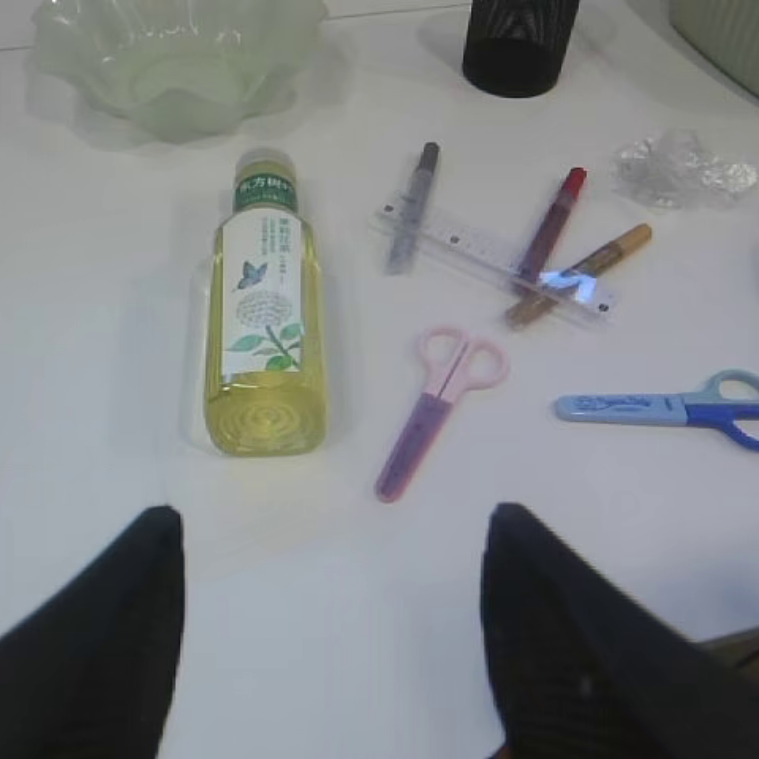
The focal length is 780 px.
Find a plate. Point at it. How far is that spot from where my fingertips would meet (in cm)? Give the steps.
Where the fingertips would meet: pixel (335, 583), depth ≈ 12.0 cm
Plate: pixel (176, 62), depth ≈ 63.3 cm
Ahead = object depth - fingertip depth = 63.3 - 12.0 = 51.3 cm
Right of the fingertips ≈ -11.8 cm
Down from the fingertips ≈ -27.1 cm
Total distance = sqrt(ahead^2 + right^2 + down^2) = sqrt(51.3^2 + (-11.8)^2 + (-27.1)^2) = 59.2 cm
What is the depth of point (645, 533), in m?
0.385
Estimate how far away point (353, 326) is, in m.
0.469
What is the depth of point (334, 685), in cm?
33.9
